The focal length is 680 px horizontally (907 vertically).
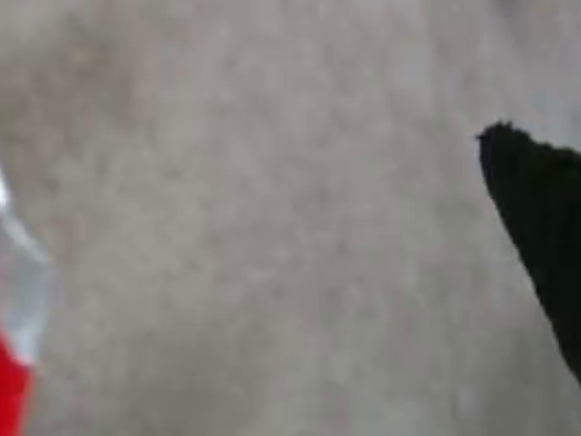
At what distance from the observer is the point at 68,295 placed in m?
0.235

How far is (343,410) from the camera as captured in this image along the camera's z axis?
1.181 ft

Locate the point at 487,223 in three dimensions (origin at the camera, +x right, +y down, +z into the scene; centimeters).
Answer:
(14.2, 0.2, 53.8)

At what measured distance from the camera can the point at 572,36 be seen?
2.609ft

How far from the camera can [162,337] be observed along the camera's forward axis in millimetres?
268

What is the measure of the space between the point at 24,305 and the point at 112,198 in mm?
76

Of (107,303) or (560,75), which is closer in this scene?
(107,303)

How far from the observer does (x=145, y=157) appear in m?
0.273

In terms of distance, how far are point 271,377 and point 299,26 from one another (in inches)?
5.80

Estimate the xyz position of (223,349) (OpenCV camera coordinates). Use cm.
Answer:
(-3.0, 4.3, 29.6)

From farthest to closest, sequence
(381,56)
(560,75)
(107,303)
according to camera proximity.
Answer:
(560,75) > (381,56) > (107,303)

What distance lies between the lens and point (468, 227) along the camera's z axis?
1.667 feet

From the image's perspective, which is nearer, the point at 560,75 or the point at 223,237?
the point at 223,237

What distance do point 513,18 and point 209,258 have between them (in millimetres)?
457

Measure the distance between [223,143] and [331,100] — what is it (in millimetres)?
98

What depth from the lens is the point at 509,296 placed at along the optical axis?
1.792 feet

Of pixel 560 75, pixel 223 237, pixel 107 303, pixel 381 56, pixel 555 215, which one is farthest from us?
pixel 560 75

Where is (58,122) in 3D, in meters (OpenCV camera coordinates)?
(-0.087, -0.027, 0.240)

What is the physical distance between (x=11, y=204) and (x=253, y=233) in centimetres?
12.8

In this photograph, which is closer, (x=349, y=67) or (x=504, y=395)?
(x=349, y=67)

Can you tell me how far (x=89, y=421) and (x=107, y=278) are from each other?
1.57 inches

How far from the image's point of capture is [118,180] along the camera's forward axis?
0.260 metres

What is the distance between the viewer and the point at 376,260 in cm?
40.4
